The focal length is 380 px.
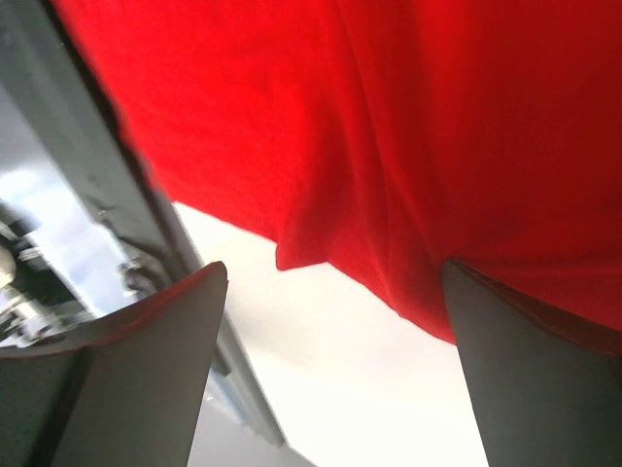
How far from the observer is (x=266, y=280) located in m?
0.240

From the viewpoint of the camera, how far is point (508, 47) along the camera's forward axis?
0.093 m

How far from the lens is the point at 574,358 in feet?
0.226

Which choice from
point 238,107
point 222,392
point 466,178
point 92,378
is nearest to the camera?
point 92,378

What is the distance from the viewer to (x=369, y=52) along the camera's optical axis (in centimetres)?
11.1

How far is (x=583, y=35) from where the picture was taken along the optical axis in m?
0.085

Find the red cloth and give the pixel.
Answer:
[389,117]

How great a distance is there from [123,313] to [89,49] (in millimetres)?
171

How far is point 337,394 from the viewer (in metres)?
0.282

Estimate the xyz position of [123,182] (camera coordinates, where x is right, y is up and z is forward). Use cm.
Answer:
(-13.5, 4.0, 27.0)

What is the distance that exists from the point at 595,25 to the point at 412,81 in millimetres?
43

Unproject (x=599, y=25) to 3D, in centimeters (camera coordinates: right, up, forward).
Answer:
(6.3, 4.7, 8.2)

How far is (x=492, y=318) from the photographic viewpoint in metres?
0.104

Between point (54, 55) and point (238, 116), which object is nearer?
point (238, 116)

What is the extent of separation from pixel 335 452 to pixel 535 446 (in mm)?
343

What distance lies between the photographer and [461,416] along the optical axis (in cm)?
20.3

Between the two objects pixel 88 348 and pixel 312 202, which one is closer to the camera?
pixel 88 348
